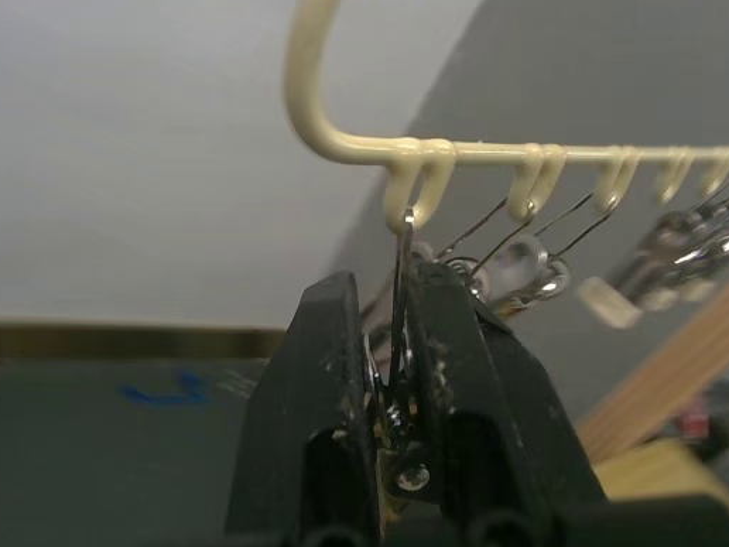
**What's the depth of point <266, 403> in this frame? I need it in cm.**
About 7.1 cm.

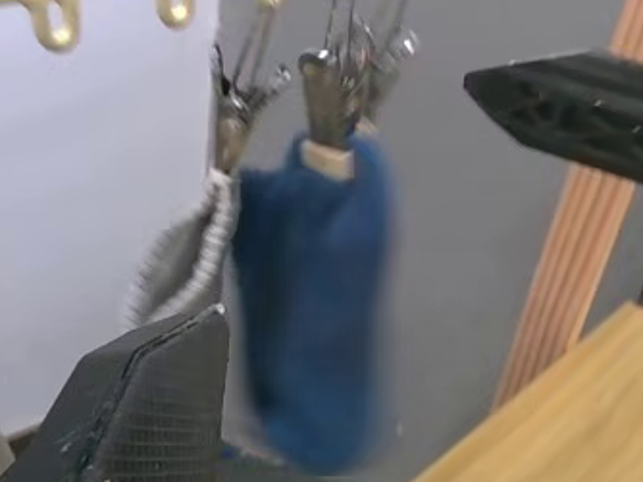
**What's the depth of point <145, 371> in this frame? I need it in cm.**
About 8.2 cm.

